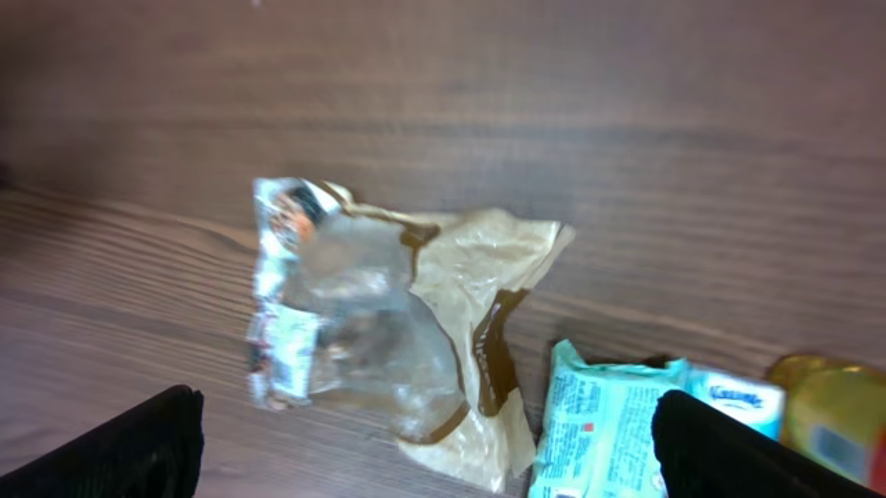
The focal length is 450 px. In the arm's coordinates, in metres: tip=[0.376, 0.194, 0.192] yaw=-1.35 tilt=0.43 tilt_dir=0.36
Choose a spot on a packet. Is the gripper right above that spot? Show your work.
Packet: pixel (392, 288)
Going straight down, the gripper lands at: (455, 316)
Offset right in the picture ≈ -0.034 m
Offset up in the picture ≈ 0.012 m
Picture right, in the arm's axes = (cos(yaw), sin(yaw)) = (cos(-1.35), sin(-1.35)) = (0.219, -0.976)
Picture up, in the arm's axes = (-sin(yaw), cos(yaw)) = (0.976, 0.219)
Move = offset right * picture right + offset up * picture up = -0.034 * (0.219, -0.976) + 0.012 * (0.976, 0.219) = (0.004, 0.036) m
New position = tip + move = (0.376, 0.194) + (0.004, 0.036) = (0.380, 0.230) m
Length of the move = sqrt(0.004^2 + 0.036^2) = 0.036 m
Lined up (within 0.02 m)? 0.036 >= 0.02, so no
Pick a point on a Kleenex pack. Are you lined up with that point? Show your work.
Kleenex pack: pixel (595, 458)
Going straight down, the gripper lands at: (455, 316)
Offset right in the picture ≈ 0.081 m
Offset up in the picture ≈ -0.089 m
Picture right, in the arm's axes = (cos(yaw), sin(yaw)) = (cos(-1.35), sin(-1.35)) = (0.219, -0.976)
Picture up, in the arm's axes = (-sin(yaw), cos(yaw)) = (0.976, 0.219)
Move = offset right * picture right + offset up * picture up = 0.081 * (0.219, -0.976) + (-0.089) * (0.976, 0.219) = (-0.069, -0.099) m
New position = tip + move = (0.376, 0.194) + (-0.069, -0.099) = (0.307, 0.095) m
Length of the move = sqrt((-0.069)^2 + (-0.099)^2) = 0.121 m
Lined up (within 0.02 m)? 0.121 >= 0.02, so no
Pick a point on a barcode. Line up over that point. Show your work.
Barcode: pixel (838, 450)
Going straight down, the gripper lands at: (455, 316)
Offset right in the picture ≈ 0.188 m
Offset up in the picture ≈ -0.064 m
Picture right, in the arm's axes = (cos(yaw), sin(yaw)) = (cos(-1.35), sin(-1.35)) = (0.219, -0.976)
Picture up, in the arm's axes = (-sin(yaw), cos(yaw)) = (0.976, 0.219)
Move = offset right * picture right + offset up * picture up = 0.188 * (0.219, -0.976) + (-0.064) * (0.976, 0.219) = (-0.021, -0.198) m
New position = tip + move = (0.376, 0.194) + (-0.021, -0.198) = (0.355, -0.004) m
Length of the move = sqrt((-0.021)^2 + (-0.198)^2) = 0.199 m
Already lined up (within 0.02 m)? 0.199 >= 0.02, so no
